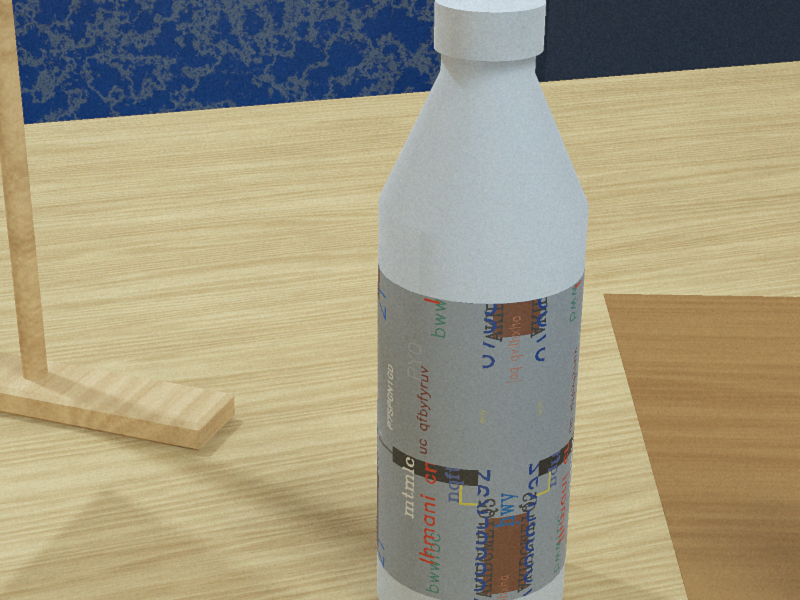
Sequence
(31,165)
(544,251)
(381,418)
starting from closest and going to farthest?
(544,251) < (381,418) < (31,165)

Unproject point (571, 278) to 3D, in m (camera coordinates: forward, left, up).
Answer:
(0.405, -0.048, 0.006)

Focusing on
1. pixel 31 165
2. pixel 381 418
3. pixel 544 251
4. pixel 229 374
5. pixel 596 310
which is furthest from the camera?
pixel 31 165

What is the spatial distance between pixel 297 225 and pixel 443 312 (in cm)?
37.8

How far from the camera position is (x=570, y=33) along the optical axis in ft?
8.122

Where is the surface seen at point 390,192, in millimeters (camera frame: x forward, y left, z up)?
(405, 3, 30)

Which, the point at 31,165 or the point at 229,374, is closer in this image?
the point at 229,374

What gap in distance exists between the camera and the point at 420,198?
394 millimetres

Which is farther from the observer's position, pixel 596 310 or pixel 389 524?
pixel 596 310

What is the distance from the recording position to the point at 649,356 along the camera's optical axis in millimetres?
624

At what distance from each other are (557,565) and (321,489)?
109 mm

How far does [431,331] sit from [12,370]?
0.797ft

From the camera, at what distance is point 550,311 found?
1.320 ft

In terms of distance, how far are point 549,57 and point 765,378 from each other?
1930 millimetres

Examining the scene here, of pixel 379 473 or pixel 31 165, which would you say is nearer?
pixel 379 473

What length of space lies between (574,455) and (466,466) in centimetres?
14.0

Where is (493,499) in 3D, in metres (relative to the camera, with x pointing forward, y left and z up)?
(0.420, -0.027, -0.058)

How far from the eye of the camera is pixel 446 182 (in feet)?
1.279

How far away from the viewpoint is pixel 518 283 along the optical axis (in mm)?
394

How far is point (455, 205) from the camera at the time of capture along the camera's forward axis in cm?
38.9

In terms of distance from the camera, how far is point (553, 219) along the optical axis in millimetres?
393

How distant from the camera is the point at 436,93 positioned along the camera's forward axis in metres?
0.396

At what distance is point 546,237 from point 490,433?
0.060 m
